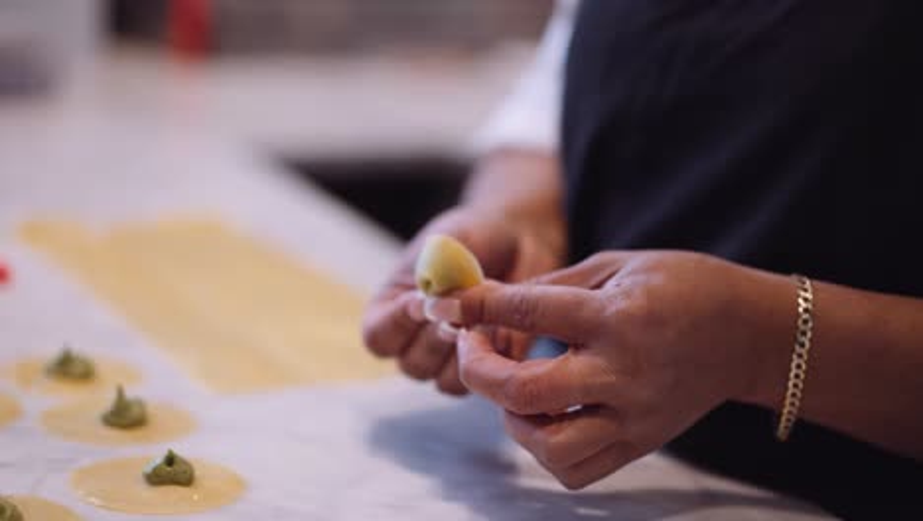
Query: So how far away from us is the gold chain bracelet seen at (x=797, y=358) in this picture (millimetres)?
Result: It's 763 mm away.
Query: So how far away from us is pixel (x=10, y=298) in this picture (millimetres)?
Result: It's 1033 mm away.
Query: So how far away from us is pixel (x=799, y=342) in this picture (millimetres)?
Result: It's 760 mm away.
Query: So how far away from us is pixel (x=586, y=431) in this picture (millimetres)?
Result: It's 754 mm away.
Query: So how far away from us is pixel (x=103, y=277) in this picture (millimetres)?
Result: It's 1100 mm away.
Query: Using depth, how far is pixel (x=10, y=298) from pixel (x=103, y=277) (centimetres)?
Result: About 7.9 cm, straight-line.
